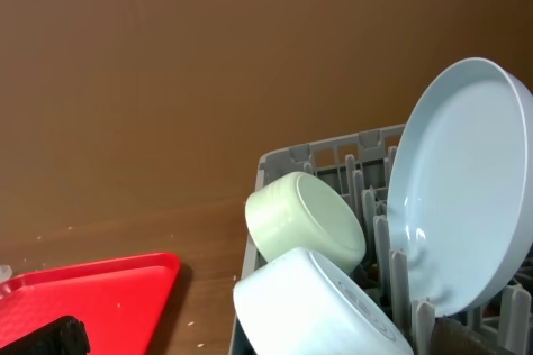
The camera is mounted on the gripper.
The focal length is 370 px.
Q1. If I wanted my jaws lined up with the red tray near 114,291, how far would I slide sideways? Give it in centimetres.
A1. 18.5 left

Q2. Camera distance of the red tray near 114,291? Give it in centimetres. Digits only.
A2. 46.7

